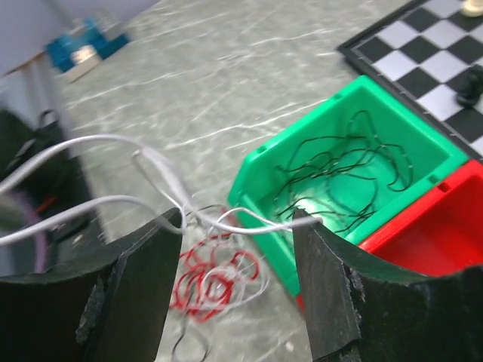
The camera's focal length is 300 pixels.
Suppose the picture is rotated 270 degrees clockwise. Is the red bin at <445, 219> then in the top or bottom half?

Top.

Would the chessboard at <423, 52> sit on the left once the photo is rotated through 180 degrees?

Yes.

